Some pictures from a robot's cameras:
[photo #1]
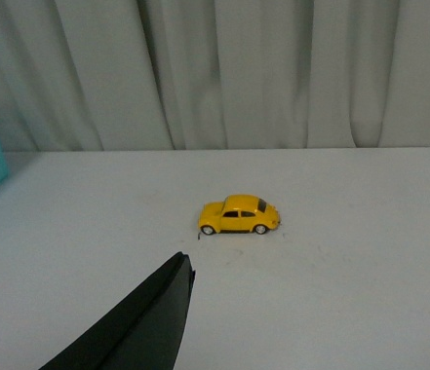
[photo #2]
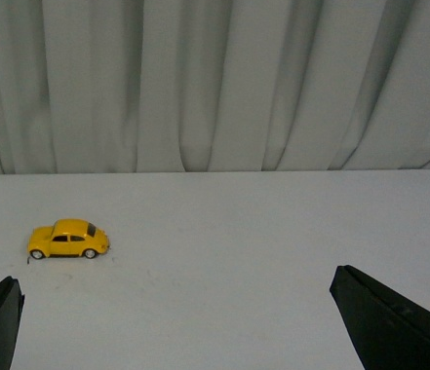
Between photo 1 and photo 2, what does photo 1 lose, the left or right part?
right
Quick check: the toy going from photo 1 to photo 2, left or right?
left
